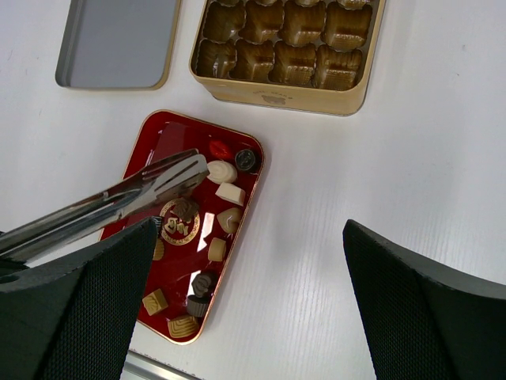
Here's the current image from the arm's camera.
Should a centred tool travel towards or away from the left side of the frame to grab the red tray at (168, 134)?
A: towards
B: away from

A

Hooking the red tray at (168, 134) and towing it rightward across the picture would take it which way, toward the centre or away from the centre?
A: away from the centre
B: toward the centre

B

